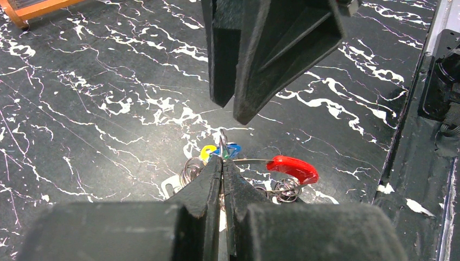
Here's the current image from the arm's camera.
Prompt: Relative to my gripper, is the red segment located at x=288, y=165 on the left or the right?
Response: right

